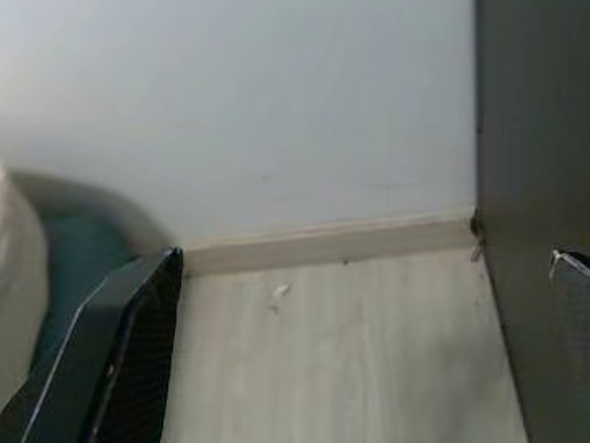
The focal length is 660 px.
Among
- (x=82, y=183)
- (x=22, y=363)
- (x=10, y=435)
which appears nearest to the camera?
(x=10, y=435)

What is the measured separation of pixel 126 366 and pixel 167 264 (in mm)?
23

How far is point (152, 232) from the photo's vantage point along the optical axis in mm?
923

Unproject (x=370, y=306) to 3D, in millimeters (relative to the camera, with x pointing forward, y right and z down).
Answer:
(915, 101, 114)

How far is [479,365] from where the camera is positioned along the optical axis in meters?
0.83

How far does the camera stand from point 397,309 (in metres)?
0.90

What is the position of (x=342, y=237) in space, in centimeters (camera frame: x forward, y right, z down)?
(91.6, 6.4, 2.2)

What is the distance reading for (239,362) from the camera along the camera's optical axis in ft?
2.98

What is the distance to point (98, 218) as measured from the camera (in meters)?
0.87

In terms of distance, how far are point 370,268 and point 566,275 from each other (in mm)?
844

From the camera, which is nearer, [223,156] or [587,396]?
[587,396]

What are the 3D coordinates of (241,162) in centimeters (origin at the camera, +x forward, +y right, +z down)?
(80.3, -6.5, -7.1)

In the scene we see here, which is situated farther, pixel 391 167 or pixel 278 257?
pixel 278 257

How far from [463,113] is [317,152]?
0.17 meters

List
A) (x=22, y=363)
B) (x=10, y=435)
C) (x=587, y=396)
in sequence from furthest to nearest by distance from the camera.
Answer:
(x=22, y=363) → (x=587, y=396) → (x=10, y=435)

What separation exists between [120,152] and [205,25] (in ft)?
0.73

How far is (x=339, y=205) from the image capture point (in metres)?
0.87

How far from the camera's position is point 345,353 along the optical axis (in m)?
0.88

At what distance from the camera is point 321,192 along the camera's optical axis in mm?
845

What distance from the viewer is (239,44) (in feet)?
2.16

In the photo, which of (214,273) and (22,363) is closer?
(22,363)

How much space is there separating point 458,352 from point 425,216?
0.18 m

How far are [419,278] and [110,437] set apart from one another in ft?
2.85
